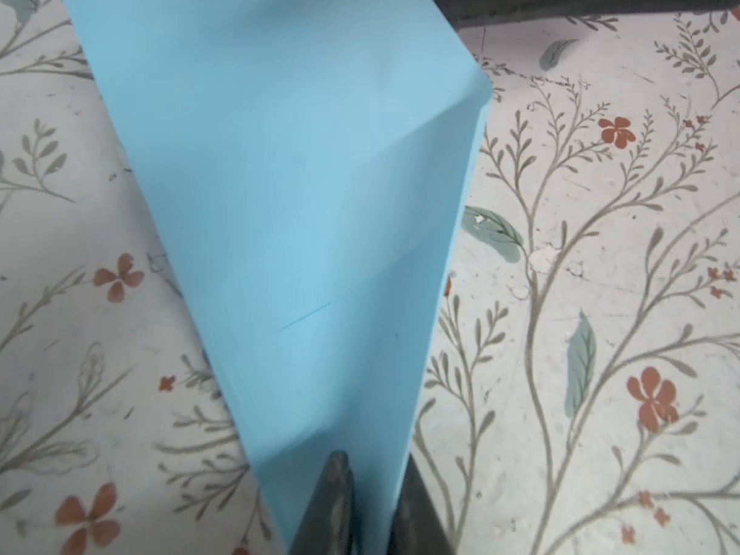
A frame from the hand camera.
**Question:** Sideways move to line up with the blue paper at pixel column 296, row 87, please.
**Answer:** 22 millimetres left.

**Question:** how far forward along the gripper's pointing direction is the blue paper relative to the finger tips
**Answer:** 73 millimetres or so.

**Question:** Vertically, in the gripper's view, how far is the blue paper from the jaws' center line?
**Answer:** Should be 70 millimetres up.

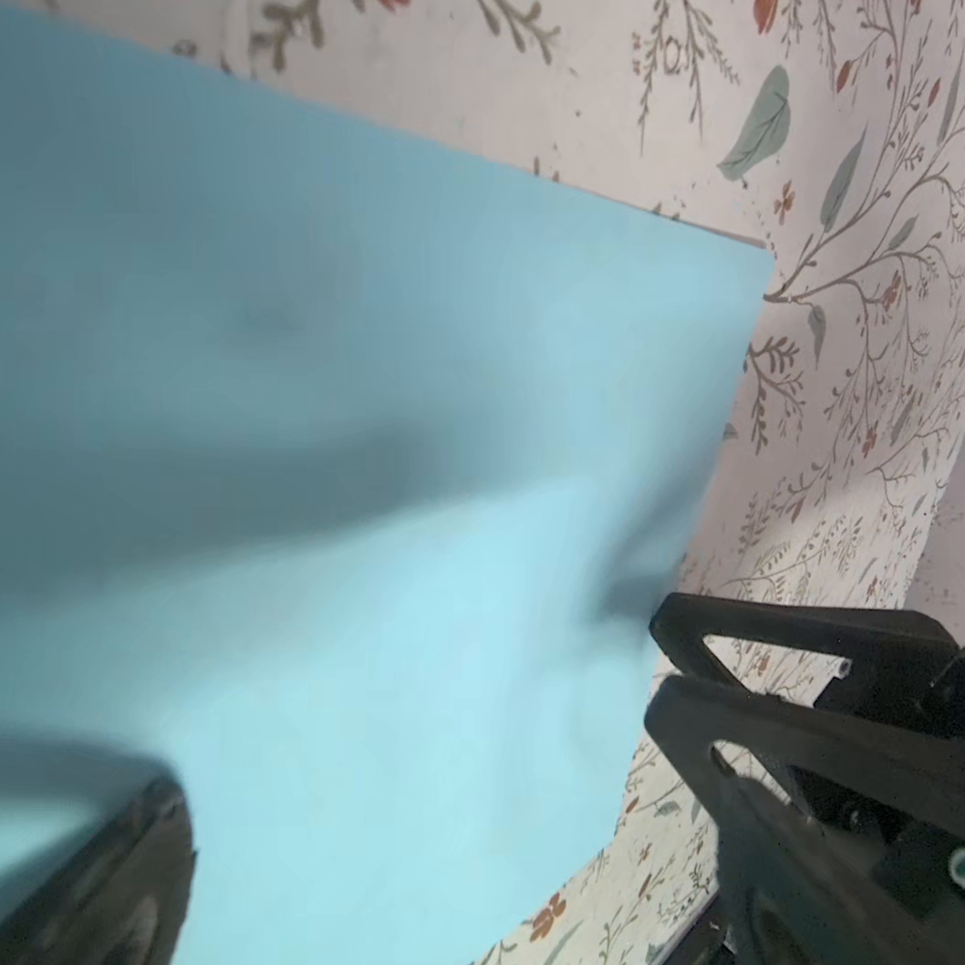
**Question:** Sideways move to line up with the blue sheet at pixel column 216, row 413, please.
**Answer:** 32 millimetres left.

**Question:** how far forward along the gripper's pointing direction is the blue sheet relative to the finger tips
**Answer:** 16 millimetres or so.

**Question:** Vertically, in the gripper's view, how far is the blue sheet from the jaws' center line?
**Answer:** Should be 56 millimetres up.

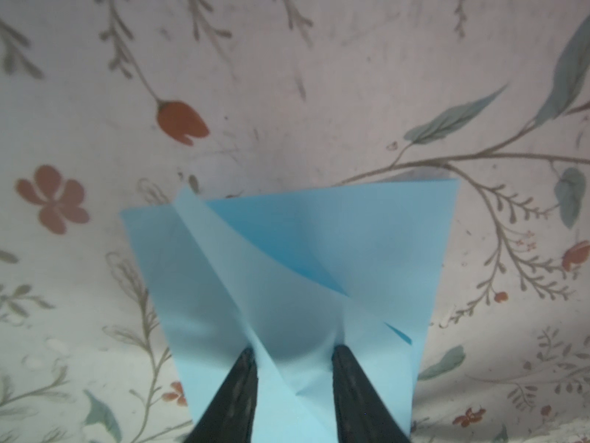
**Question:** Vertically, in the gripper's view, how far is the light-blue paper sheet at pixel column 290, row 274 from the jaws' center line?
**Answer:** Should be 36 millimetres up.

